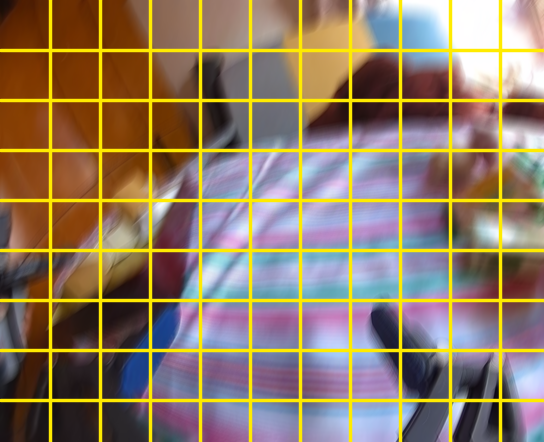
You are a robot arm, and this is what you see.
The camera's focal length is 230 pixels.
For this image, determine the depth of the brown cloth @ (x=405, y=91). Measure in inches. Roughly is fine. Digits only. 12
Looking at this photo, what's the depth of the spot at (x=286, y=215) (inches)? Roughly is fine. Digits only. 10
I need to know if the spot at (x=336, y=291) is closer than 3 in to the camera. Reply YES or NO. NO
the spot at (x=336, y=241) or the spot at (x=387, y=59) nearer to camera spot at (x=336, y=241)
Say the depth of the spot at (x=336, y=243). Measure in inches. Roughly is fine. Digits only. 8
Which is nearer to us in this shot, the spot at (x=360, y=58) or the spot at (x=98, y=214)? spot at (x=360, y=58)
